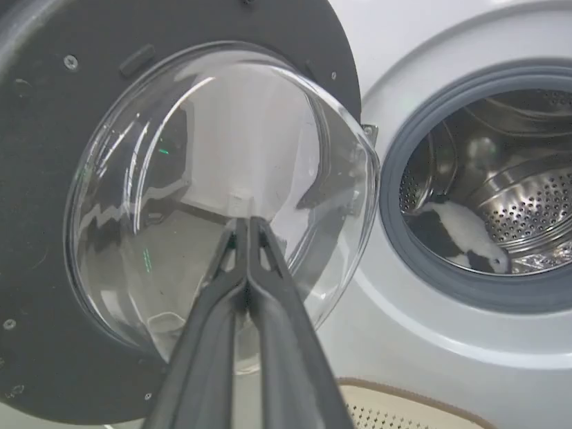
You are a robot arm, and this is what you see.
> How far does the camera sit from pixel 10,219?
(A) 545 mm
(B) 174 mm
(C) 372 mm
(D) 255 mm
B
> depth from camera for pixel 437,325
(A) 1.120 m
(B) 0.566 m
B
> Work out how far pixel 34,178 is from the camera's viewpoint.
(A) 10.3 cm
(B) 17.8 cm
B
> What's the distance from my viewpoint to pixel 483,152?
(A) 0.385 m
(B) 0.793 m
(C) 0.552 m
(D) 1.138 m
B
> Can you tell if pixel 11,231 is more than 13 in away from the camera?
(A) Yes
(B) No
B
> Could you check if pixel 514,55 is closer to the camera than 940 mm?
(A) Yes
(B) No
A
